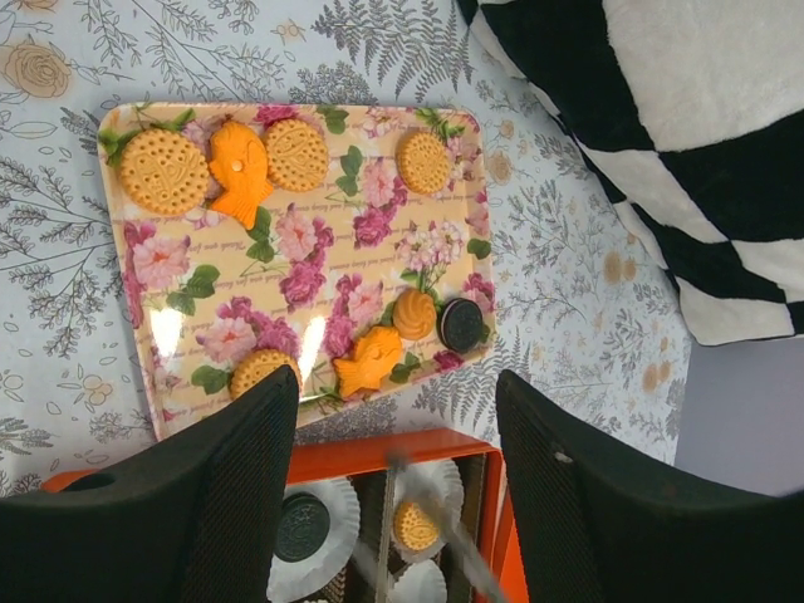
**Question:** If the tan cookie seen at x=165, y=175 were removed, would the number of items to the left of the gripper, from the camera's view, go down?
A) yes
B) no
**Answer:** A) yes

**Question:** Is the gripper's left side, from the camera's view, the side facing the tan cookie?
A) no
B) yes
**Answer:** B) yes

